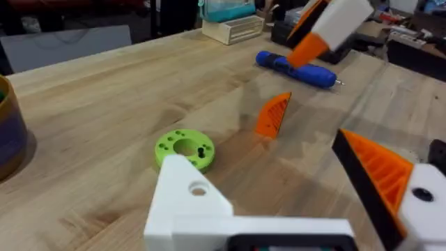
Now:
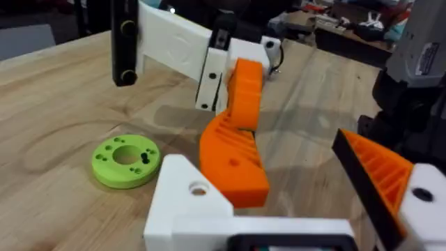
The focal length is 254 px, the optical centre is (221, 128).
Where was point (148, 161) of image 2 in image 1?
[203, 155]
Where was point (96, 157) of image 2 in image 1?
[159, 145]
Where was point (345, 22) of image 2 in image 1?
[426, 35]
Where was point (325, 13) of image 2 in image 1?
[402, 24]
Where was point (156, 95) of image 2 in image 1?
[216, 95]
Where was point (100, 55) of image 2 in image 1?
[170, 55]
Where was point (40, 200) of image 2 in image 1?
[111, 175]
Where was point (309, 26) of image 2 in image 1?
[381, 37]
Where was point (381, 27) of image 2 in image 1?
out of view
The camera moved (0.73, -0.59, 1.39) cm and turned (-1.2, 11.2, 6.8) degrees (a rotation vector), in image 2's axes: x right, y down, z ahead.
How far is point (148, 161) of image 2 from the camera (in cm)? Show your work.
Match in image 1: (203, 155)
Lens distortion: small
With the camera's turn undone = (203, 155) rotated by (1.2, -11.2, -6.8) degrees = (155, 155)
Disparity in x = 155 − 148 = 7 px, too small to triangulate
Estimated depth ≈ 34.5 cm
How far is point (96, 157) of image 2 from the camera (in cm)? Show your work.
Match in image 1: (159, 145)
Lens distortion: small
With the camera's turn undone = (159, 145) rotated by (1.2, -11.2, -6.8) degrees = (106, 151)
Disparity in x = 106 − 96 = 10 px
Pixels from centre = 106 − 221 = -115 px
Depth = (focal length × move right − pixels from centre × move ahead) / disparity = (254 × 0.73 − (-115) × 1.39) / 10 = (185.42 − (-159.85)) / 10 = 345.27 / 10 = 34.5 cm
